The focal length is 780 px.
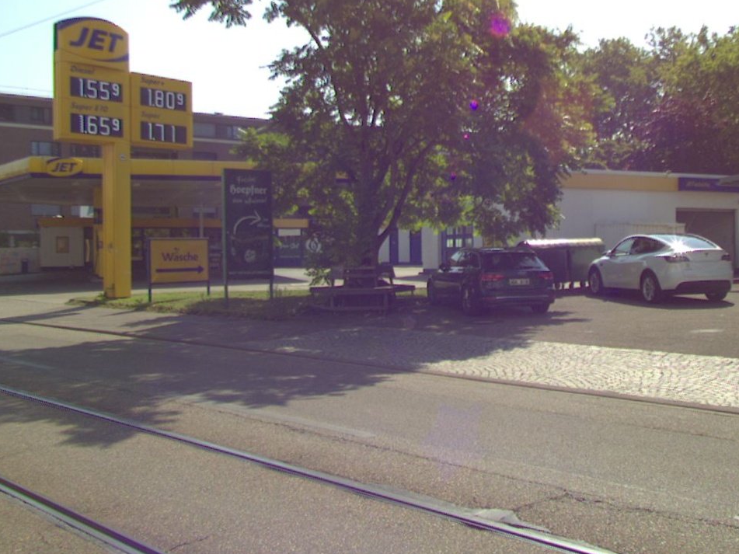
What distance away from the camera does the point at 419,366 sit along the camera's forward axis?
10468 mm

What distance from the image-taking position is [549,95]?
52.2ft

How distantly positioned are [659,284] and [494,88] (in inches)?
247

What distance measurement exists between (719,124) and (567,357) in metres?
35.3

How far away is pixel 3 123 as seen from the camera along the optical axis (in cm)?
8009

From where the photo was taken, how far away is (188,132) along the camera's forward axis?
24553 mm

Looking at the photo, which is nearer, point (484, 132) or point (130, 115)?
point (484, 132)

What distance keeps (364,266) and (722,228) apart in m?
26.2

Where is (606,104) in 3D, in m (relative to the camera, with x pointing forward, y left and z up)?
(19.08, -6.02, 4.24)

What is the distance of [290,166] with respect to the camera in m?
20.7

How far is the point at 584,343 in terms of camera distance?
38.8 ft

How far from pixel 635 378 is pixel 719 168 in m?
35.3

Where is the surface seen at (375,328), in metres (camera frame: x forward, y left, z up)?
(14.73, -0.15, -0.94)

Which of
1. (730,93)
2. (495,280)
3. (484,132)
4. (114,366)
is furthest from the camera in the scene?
(730,93)

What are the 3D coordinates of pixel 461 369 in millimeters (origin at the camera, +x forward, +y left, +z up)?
(10199, -1240, -1175)

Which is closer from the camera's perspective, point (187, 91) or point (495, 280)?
point (495, 280)

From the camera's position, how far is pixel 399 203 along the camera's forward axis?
723 inches

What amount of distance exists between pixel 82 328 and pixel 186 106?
9548 mm

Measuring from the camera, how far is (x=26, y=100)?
8084 centimetres

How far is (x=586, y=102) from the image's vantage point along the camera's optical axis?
1909 cm

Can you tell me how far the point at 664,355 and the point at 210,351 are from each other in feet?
22.8

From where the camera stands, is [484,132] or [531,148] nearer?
[484,132]

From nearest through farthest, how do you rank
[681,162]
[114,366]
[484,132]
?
[114,366]
[484,132]
[681,162]
